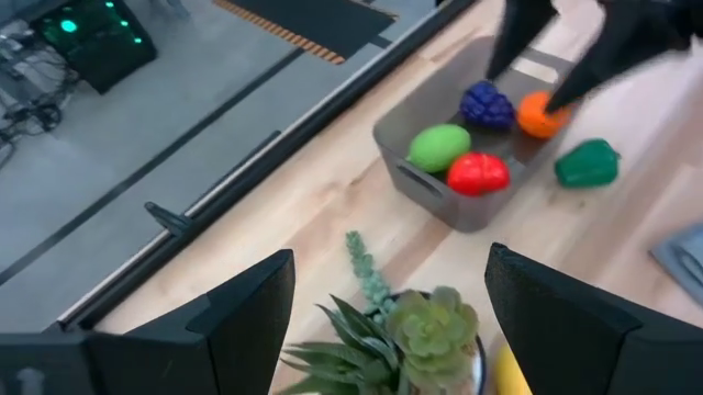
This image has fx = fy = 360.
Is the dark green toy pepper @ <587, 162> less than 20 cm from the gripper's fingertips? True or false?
false
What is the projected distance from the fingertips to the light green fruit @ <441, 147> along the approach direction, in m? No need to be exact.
about 0.28 m
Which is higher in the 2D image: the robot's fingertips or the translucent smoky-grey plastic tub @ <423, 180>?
the translucent smoky-grey plastic tub @ <423, 180>
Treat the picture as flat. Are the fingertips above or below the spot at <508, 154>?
below
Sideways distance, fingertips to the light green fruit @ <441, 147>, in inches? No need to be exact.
right by 3 in
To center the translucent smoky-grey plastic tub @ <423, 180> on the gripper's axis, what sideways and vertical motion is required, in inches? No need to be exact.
right by 2 in; down by 2 in
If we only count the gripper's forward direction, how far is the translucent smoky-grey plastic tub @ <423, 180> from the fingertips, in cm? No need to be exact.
about 24 cm
